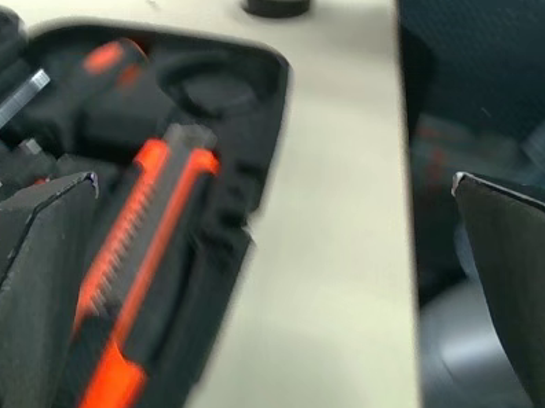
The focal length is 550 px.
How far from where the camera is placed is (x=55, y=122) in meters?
0.209

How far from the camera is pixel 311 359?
0.162m

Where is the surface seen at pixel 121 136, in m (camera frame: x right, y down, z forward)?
(-0.060, -0.027, 0.211)

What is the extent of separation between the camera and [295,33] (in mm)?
343

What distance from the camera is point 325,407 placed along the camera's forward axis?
151 mm

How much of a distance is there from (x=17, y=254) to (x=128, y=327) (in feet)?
0.264

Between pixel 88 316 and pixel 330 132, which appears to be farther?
pixel 330 132

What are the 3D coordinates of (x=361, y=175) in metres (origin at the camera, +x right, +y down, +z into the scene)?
(0.037, -0.013, 0.235)

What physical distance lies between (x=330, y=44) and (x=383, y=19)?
62 mm

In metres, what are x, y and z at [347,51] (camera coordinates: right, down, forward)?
(0.045, -0.093, 0.327)

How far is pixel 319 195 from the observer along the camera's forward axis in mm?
221

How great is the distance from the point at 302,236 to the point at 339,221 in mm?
18

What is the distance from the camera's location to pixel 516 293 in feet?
0.288

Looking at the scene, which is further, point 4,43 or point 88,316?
point 4,43

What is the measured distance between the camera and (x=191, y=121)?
0.743 ft

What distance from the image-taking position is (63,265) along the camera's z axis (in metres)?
0.085

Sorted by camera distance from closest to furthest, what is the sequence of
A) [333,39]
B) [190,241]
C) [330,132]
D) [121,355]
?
[121,355] → [190,241] → [330,132] → [333,39]

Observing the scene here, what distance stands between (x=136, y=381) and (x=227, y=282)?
1.49 inches

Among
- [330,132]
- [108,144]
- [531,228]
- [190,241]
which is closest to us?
[531,228]

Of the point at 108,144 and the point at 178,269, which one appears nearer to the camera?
the point at 178,269

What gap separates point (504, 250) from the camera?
92mm

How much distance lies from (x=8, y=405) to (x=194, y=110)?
0.181 m

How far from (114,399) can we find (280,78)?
0.163 meters
